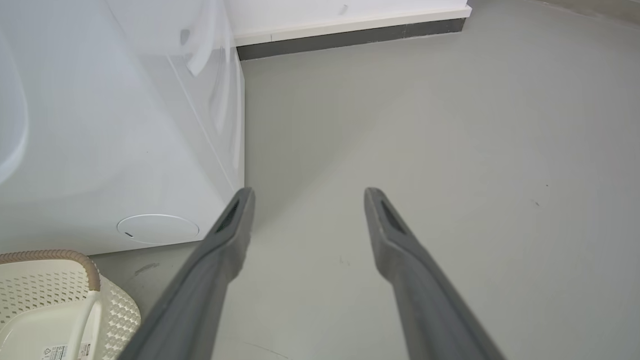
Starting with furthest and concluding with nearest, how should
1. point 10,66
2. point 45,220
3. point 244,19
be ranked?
point 244,19 → point 45,220 → point 10,66

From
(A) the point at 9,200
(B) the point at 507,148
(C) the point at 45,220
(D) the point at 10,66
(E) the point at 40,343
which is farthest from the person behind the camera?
(B) the point at 507,148

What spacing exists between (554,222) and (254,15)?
0.832 meters

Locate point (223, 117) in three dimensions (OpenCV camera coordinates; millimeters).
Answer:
(-161, -105, 450)

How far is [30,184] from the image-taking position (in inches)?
11.01

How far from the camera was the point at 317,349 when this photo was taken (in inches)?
15.46

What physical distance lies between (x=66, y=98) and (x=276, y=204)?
1.209 feet

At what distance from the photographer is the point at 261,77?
78.9cm

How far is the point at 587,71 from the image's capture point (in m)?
0.734

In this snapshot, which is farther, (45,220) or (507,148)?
(507,148)

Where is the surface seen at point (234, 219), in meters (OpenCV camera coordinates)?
(-0.028, 0.013, 0.090)

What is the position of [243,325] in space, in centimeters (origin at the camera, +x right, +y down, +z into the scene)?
(-11.6, 22.3, 41.3)

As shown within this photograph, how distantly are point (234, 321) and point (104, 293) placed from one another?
0.605 ft

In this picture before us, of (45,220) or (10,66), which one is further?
(45,220)

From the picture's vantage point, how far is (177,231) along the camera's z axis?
0.422 metres

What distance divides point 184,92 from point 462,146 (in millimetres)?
549

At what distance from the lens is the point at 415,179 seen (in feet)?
1.842

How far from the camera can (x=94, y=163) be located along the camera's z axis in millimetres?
274

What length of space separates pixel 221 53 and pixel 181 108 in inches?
12.53

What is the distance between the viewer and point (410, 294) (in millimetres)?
73

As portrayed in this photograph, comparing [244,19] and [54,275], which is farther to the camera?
[244,19]

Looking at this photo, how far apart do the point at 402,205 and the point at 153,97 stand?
43.7 centimetres

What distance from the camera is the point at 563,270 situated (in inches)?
17.55
